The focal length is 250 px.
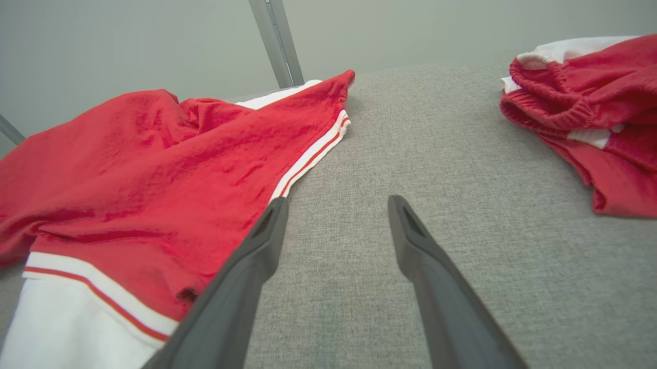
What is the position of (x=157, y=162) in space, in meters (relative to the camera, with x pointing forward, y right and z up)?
(0.215, -0.146, 0.018)

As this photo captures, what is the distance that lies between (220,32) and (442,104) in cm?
60.9

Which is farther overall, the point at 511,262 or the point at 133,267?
the point at 133,267

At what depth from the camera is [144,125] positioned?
0.275 m

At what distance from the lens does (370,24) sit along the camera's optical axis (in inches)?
23.73

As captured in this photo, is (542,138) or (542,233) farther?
(542,138)

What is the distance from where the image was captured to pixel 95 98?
74.9 centimetres

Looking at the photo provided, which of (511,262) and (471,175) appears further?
(471,175)

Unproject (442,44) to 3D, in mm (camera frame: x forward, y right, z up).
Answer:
(623, 288, 349)

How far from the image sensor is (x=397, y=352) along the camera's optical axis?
11.6 centimetres

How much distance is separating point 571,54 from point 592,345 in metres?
0.203

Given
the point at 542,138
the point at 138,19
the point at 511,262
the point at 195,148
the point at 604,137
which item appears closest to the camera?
the point at 511,262

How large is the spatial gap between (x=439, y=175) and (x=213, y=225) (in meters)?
0.168

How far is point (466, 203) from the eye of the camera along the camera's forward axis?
0.160 metres

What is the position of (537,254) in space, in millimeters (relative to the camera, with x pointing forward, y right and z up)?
(131, 111, -38)

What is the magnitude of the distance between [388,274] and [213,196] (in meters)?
0.148

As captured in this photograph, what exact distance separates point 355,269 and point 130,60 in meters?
0.855

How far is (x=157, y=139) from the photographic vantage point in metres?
0.266

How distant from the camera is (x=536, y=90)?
0.553 feet

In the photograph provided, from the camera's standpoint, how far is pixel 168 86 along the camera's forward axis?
71.9cm

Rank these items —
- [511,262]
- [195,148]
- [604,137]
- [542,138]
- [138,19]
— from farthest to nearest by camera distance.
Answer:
1. [138,19]
2. [195,148]
3. [542,138]
4. [604,137]
5. [511,262]

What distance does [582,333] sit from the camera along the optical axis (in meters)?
0.105

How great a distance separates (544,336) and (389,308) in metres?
0.068
